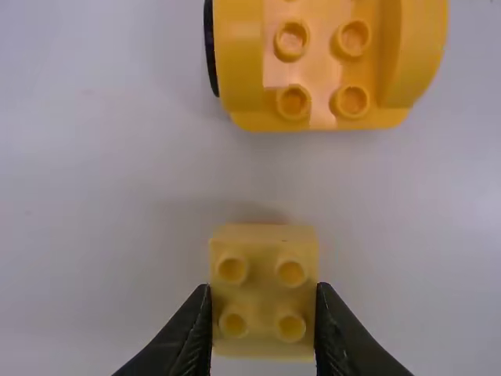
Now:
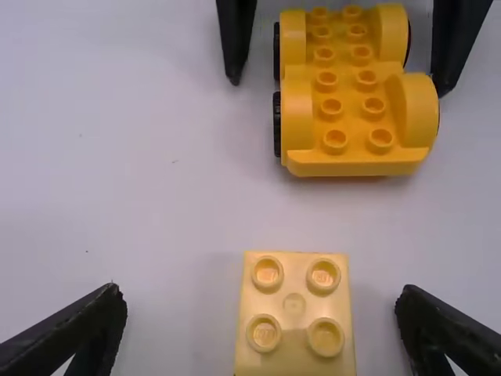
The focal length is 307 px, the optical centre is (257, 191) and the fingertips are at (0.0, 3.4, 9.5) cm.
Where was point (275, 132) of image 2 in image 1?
[209, 70]
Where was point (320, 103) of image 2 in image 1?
[276, 26]
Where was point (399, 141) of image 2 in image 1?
[376, 102]
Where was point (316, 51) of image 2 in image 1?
out of view
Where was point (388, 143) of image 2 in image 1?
[360, 112]
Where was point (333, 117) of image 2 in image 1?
[293, 57]
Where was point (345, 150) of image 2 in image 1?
[304, 119]
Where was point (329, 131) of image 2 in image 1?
[285, 92]
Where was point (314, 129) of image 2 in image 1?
[264, 78]
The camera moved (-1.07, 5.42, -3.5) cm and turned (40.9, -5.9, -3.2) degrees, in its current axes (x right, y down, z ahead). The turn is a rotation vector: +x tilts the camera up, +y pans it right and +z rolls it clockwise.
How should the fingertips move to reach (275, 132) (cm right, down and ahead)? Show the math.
In image 1: (209, 70)
Lens distortion: small
Corrected for the turn = (209, 70) rotated by (-40.9, 5.9, 3.2) degrees = (243, 298)
Shift in y = 298 - 132 = 166 px
Pixels from centre = 298 - 191 = 107 px
Depth = (focal length * move down - pixels from centre * move ahead) / shift = (307 * 5.42 - 107 * (-3.5)) / 166 = (1663.94 - (-374.5)) / 166 = 2038.44 / 166 = 12.3 cm
Right of the camera = (x - centre x) * depth / focal length = (275 - 257) * 12.3 / 307 = 0.7 cm
Down from the camera = (y - centre y) * depth / focal length = (132 - 191) * 12.3 / 307 = -2.4 cm
Offset = (right, down, depth) - fingertips = (0.7, -2.4, 12.3) - (0.0, 3.4, 9.5) = (0.7, -5.8, 2.8) cm
Would closing now pinch that exact spot? no
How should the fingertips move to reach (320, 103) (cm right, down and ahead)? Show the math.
In image 1: (276, 26)
Lens distortion: small
Corrected for the turn = (276, 26) rotated by (-40.9, 5.9, 3.2) degrees = (308, 262)
Shift in y = 262 - 103 = 159 px
Pixels from centre = 262 - 191 = 71 px
Depth = (focal length * move down - pixels from centre * move ahead) / shift = (307 * 5.42 - 71 * (-3.5)) / 159 = (1663.94 - (-248.5)) / 159 = 1912.44 / 159 = 12.0 cm
Right of the camera = (x - centre x) * depth / focal length = (320 - 257) * 12.0 / 307 = 2.5 cm
Down from the camera = (y - centre y) * depth / focal length = (103 - 191) * 12.0 / 307 = -3.4 cm
Offset = (right, down, depth) - fingertips = (2.5, -3.4, 12.0) - (0.0, 3.4, 9.5) = (2.5, -6.8, 2.5) cm
Would closing now pinch that exact spot? no
